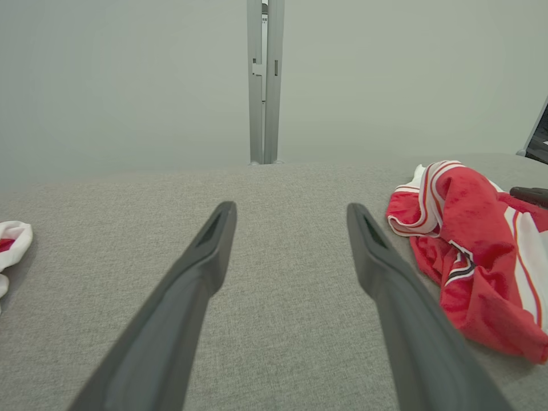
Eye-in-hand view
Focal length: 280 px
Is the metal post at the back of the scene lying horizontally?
No, it stands vertically.
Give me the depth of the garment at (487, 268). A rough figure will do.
21 cm
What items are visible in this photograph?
Red and white fabric items lie on a grey surface, with a pale panel and a metal upright behind them and two grey gripper fingers in front.
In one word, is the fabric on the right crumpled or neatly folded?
Crumpled
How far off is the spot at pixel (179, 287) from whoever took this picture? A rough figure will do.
7 cm
